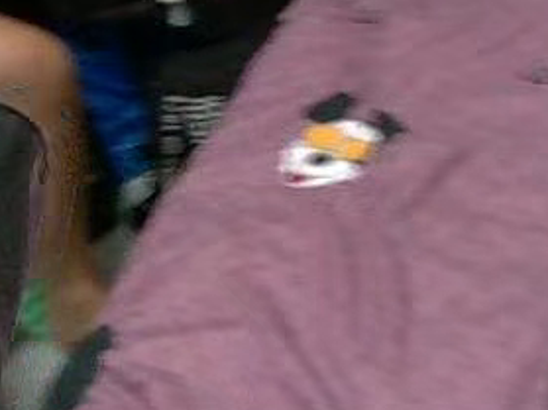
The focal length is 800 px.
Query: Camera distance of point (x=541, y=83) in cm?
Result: 69.4 centimetres
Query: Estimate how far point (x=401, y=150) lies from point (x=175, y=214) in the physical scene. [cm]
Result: 21.3 centimetres
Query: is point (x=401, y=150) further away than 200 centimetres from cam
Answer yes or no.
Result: no
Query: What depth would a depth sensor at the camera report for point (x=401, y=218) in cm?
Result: 62.4 centimetres
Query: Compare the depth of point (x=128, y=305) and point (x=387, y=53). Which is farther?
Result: point (x=387, y=53)
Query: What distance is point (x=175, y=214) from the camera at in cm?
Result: 73.7 centimetres
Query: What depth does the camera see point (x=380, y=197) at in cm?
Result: 65.0 centimetres
